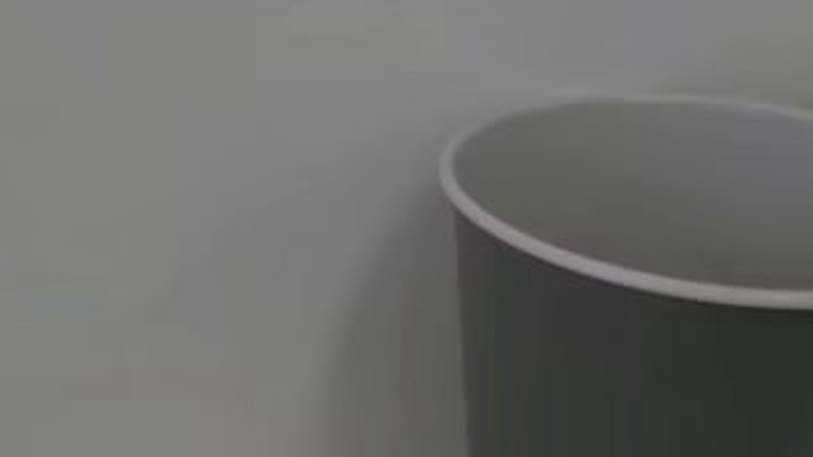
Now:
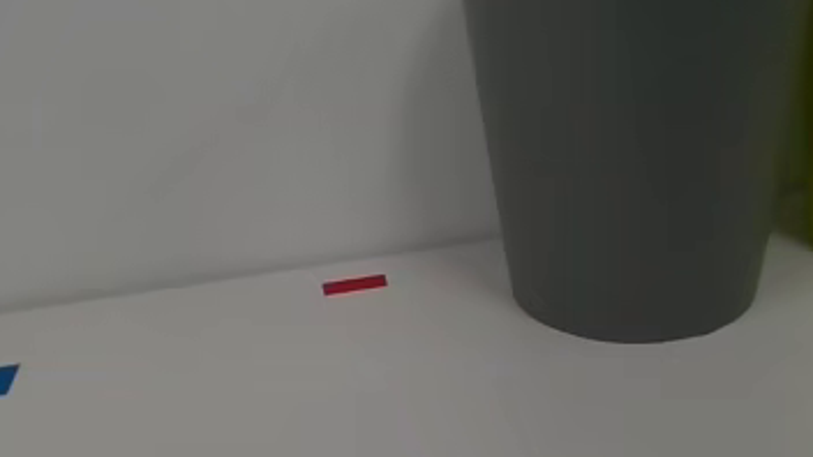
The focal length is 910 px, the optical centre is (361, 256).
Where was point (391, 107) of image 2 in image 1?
[324, 332]
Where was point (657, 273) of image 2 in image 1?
out of view
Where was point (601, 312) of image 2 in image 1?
out of view
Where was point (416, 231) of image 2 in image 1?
out of view
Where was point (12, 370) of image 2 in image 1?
out of view
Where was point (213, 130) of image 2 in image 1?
[72, 359]
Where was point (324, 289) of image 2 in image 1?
out of view
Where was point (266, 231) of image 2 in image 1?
out of view
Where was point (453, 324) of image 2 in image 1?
out of view
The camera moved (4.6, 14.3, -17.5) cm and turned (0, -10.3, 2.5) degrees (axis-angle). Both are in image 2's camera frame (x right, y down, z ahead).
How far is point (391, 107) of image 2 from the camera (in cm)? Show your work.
Match in image 1: (324, 332)
Lens distortion: small
Without the rotation = (324, 332) rotated by (0, 10.3, -2.5) degrees = (492, 331)
Disparity in y = 331 - 107 = 224 px
Pixels from centre = 331 - 256 = 75 px
Depth = (focal length * move down - pixels from centre * move ahead) / disparity = (910 * 14.3 - 75 * (-17.5)) / 224 = (13013 - (-1312.5)) / 224 = 14325.5 / 224 = 64.0 cm
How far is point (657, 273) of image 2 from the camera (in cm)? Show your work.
Match in image 1: out of view, so can't triangulate
Depth by eye: about 50.7 cm
